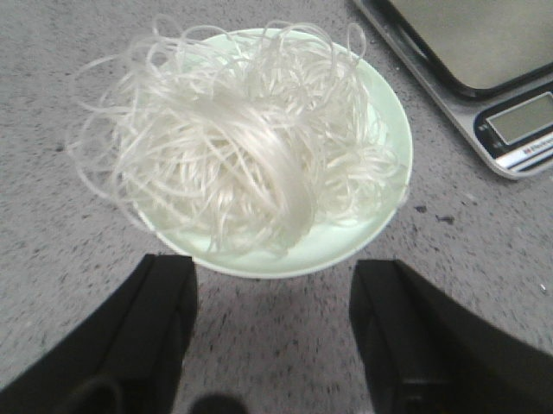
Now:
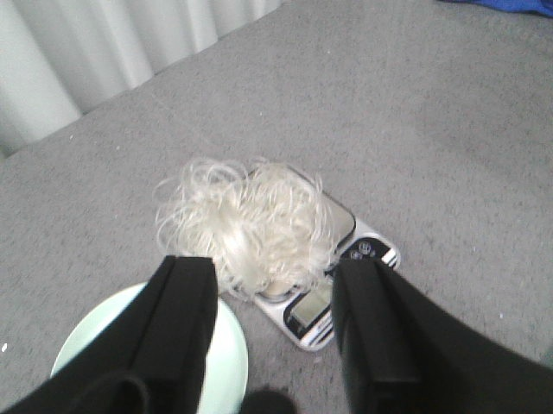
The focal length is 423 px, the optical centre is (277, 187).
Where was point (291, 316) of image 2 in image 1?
[488, 125]
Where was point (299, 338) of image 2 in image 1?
[493, 157]
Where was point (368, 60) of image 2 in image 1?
out of view
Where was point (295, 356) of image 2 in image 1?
[469, 184]
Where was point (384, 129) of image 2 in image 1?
out of view
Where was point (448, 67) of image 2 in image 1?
out of view
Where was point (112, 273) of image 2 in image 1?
[228, 17]
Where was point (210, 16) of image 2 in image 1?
out of view
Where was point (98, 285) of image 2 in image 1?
[208, 25]
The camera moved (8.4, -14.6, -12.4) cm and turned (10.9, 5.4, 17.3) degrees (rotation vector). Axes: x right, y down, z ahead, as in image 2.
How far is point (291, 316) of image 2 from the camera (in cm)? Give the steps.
Match in image 1: (488, 125)
Lens distortion: small
With the camera's turn undone = (488, 125) rotated by (-10.9, -5.4, -17.3) degrees = (423, 155)
Disparity in y = 155 - 316 = -161 px
Pixels from centre = 155 - 187 = -32 px
Depth = (focal length * move down - pixels from centre * move ahead) / disparity = (423 * (-14.6) - (-32) * (-12.4)) / (-161) = (-6175.8 - 396.8) / (-161) = -6572.6 / (-161) = 40.8 cm
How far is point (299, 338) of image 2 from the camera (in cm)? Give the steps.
Match in image 1: (493, 157)
Lens distortion: small
With the camera's turn undone = (493, 157) rotated by (-10.9, -5.4, -17.3) degrees = (438, 182)
Disparity in y = 182 - 338 = -156 px
Pixels from centre = 182 - 187 = -5 px
Depth = (focal length * move down - pixels from centre * move ahead) / disparity = (423 * (-14.6) - (-5) * (-12.4)) / (-156) = (-6175.8 - 62) / (-156) = -6237.8 / (-156) = 40.0 cm
